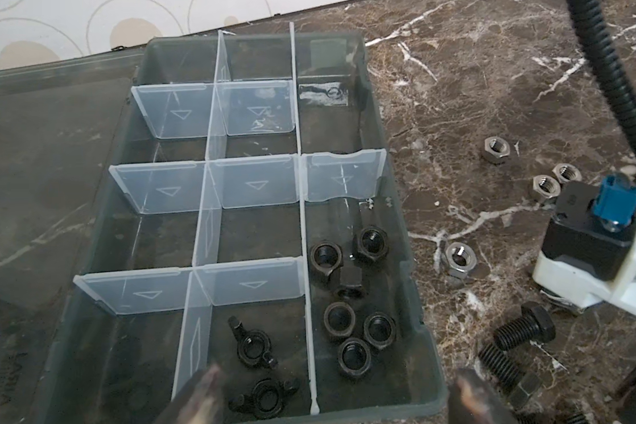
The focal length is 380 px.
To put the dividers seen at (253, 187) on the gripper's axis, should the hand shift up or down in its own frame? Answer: down
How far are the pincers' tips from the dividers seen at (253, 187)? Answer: around 8.0 in
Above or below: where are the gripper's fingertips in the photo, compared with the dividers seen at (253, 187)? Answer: below
